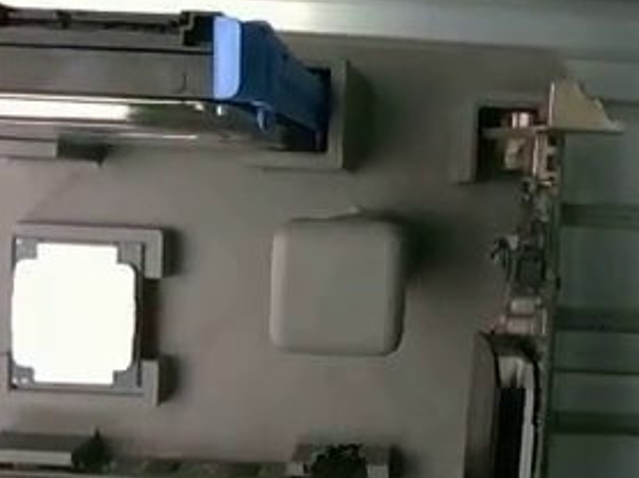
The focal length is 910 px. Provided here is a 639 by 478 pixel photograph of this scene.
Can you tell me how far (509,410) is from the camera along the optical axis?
259 millimetres

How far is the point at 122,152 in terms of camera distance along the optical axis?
34.7 centimetres

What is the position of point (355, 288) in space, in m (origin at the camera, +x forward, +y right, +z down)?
(0.198, 0.008, 0.011)

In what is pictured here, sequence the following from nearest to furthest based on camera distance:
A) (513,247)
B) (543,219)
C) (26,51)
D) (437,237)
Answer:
1. (26,51)
2. (543,219)
3. (513,247)
4. (437,237)

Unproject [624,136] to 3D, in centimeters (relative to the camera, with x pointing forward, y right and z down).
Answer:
(32.8, 11.4, -3.8)

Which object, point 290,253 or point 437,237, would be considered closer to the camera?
point 290,253

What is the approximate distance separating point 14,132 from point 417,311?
0.492 feet

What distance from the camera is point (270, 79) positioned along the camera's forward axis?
0.639ft

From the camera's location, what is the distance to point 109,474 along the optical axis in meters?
0.331

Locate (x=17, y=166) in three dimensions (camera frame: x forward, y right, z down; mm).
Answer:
(351, -110, -27)

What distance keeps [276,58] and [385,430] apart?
18.1cm

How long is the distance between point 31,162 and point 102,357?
0.253ft

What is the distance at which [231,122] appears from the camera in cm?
20.9

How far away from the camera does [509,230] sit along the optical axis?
332 mm

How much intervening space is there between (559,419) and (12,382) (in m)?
0.201

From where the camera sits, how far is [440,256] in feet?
1.100

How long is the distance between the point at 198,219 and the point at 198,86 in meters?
0.157

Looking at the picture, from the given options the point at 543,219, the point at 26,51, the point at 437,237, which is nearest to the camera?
the point at 26,51

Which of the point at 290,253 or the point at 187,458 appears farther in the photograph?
the point at 187,458

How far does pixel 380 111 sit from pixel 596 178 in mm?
85

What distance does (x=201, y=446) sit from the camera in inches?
13.76

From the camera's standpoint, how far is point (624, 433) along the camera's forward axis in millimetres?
335

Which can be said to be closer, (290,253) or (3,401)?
(290,253)
